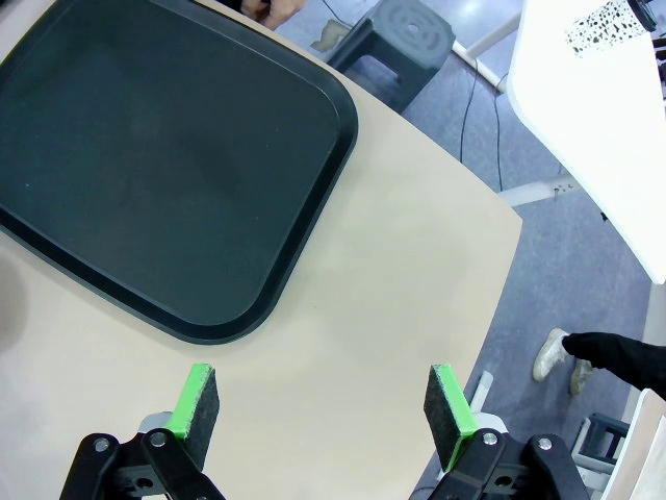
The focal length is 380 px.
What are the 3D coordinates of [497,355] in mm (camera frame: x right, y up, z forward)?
(707, -419, 1485)

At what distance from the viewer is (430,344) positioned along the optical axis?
1.183 ft

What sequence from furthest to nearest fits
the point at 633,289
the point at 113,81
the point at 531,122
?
1. the point at 633,289
2. the point at 531,122
3. the point at 113,81

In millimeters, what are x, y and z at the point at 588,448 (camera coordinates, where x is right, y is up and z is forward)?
(1536, -1146, 1684)

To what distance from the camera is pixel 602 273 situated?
6.062ft

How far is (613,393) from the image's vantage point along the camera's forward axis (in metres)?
1.880

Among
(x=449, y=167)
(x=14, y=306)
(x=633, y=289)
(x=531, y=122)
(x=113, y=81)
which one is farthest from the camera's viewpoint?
(x=633, y=289)

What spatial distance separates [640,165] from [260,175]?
0.772m

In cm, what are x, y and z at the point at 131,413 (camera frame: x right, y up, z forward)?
(-16.7, -12.7, 25.9)

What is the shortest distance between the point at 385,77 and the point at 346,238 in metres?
1.071

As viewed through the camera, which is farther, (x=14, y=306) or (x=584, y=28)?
(x=584, y=28)

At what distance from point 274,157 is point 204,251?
99mm

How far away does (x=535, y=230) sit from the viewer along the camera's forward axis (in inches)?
63.49

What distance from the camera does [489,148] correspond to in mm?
1528

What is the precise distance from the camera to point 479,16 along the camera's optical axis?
5.257ft

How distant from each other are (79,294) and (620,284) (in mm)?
2696

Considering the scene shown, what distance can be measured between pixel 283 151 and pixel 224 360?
0.604ft

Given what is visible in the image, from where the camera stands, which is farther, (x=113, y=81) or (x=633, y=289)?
(x=633, y=289)

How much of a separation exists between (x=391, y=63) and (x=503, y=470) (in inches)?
43.13

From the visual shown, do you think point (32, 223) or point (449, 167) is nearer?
point (32, 223)

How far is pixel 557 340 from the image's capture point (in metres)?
1.568

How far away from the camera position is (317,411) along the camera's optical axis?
0.316 m

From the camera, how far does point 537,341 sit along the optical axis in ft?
5.193
